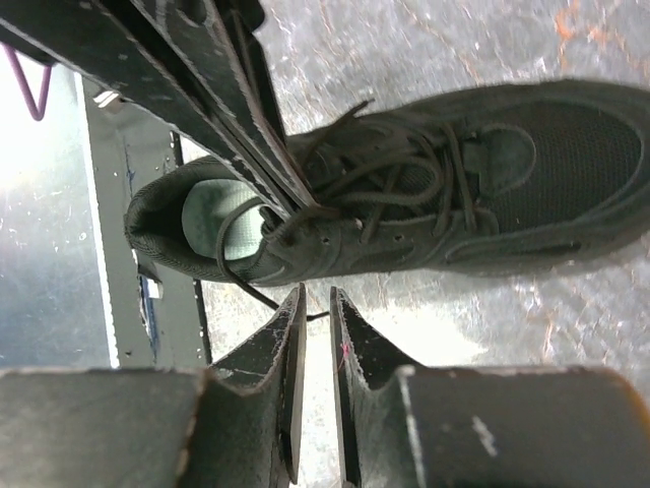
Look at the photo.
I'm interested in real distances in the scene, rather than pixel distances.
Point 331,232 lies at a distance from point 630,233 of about 0.128 metres.
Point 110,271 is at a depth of 0.396 metres.
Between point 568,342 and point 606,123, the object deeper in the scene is point 568,342.
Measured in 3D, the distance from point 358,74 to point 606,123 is 0.164 metres.
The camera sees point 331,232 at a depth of 0.168 metres.
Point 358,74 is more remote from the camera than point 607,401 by 0.244 metres.
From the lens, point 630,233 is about 0.168 metres away.
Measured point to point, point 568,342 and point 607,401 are 0.217 metres apart.
